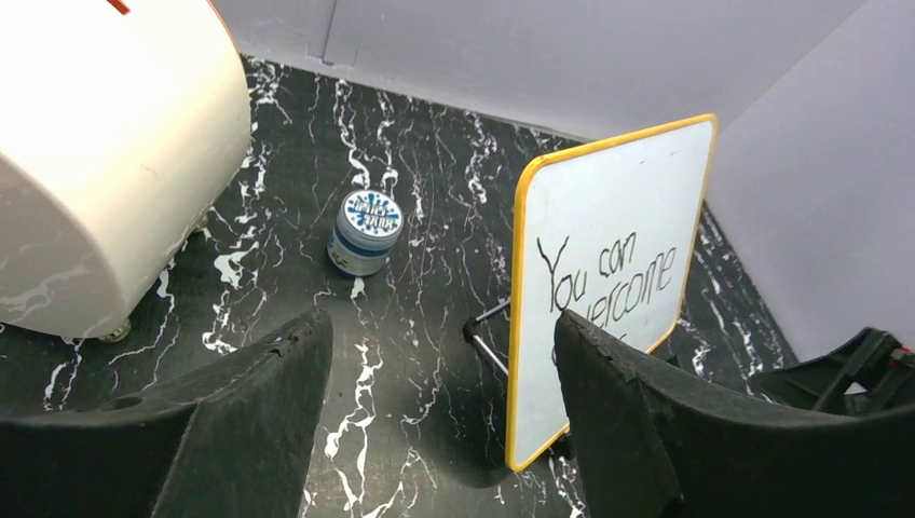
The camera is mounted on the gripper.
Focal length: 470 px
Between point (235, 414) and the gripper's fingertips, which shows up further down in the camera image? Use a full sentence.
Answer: In the camera image, point (235, 414) appears further down.
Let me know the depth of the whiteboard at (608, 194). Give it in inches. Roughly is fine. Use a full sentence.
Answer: From the viewpoint of this photo, the whiteboard at (608, 194) is 15 inches away.
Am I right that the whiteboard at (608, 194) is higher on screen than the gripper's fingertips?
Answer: Yes.
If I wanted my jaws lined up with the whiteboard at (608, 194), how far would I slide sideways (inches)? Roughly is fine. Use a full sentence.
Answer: I need to move sideways to line up with the whiteboard at (608, 194), and the move is 5 inches to the right.
